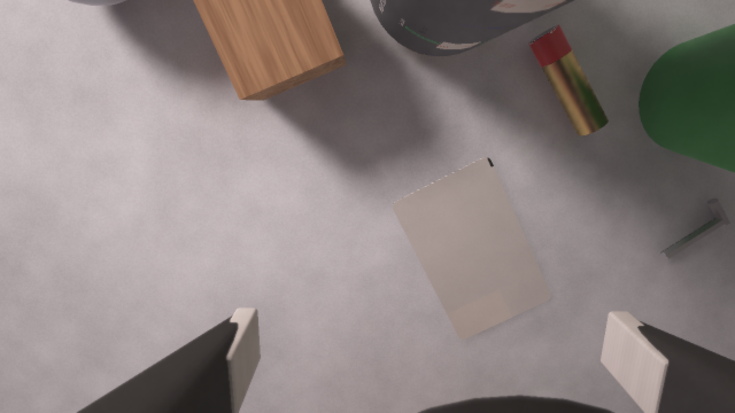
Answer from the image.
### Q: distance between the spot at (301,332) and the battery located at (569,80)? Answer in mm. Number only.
180

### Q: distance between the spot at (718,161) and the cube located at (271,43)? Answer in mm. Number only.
179

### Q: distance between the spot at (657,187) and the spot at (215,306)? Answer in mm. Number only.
235

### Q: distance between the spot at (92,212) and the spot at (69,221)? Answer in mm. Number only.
13

